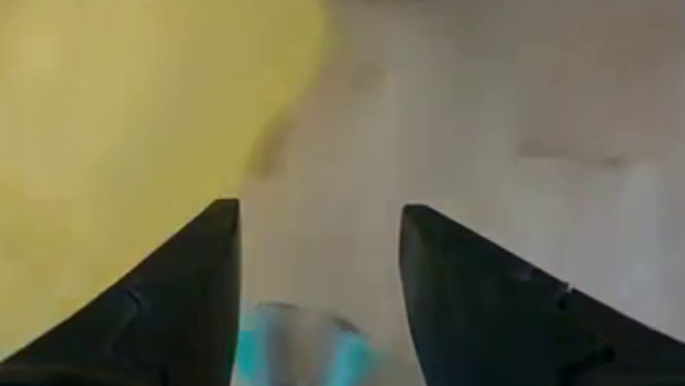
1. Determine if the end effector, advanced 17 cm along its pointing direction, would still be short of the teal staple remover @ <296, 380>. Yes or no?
No.
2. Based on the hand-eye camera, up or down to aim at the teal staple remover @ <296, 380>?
Down.
